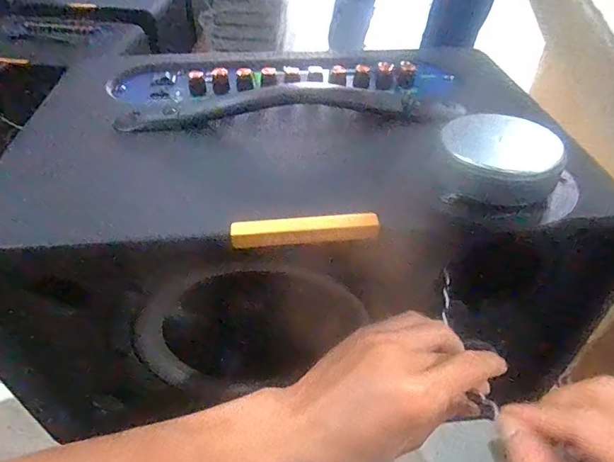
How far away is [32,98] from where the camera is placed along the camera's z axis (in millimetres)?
1117

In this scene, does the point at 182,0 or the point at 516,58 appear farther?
the point at 182,0

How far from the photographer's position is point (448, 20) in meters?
1.08

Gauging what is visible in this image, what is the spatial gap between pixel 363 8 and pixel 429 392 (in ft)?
3.83

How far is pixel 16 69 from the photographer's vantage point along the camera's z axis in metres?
1.07

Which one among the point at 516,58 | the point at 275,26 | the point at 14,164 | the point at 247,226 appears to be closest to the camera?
the point at 247,226

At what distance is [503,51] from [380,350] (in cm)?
100.2

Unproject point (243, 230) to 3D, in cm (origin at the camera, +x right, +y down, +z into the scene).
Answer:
(-3.5, 0.0, 24.3)

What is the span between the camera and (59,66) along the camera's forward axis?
3.735 ft

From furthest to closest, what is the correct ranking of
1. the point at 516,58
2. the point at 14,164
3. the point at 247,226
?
the point at 14,164
the point at 516,58
the point at 247,226

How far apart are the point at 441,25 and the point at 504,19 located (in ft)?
0.47

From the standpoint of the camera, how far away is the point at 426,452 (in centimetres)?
66.4

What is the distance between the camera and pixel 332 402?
248 mm

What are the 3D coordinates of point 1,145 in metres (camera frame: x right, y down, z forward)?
(-0.743, -0.208, 1.085)

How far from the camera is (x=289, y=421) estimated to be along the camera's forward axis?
0.25 m

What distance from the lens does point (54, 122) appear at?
114.6cm

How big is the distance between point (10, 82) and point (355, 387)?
119.2 centimetres

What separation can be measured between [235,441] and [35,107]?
1.18 meters

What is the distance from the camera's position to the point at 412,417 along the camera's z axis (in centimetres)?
22.4

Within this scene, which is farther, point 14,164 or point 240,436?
point 14,164

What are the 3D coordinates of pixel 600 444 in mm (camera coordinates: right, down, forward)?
(127, 92, 192)

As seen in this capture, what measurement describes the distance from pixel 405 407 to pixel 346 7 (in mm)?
1169
